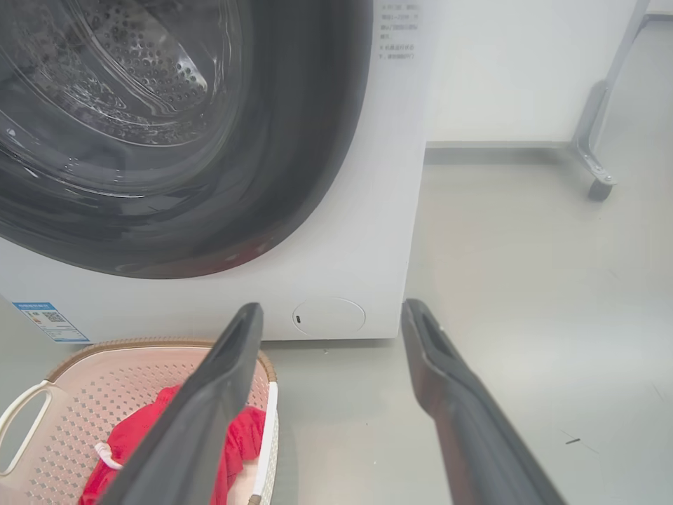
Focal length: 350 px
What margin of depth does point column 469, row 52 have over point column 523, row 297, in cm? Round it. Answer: 16cm
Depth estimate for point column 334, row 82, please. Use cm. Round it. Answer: 26cm
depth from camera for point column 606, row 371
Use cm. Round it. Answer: 53cm
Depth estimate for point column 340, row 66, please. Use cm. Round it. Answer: 25cm
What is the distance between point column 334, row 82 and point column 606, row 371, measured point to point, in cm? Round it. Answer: 60cm
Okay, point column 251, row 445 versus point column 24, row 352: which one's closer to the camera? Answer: point column 251, row 445
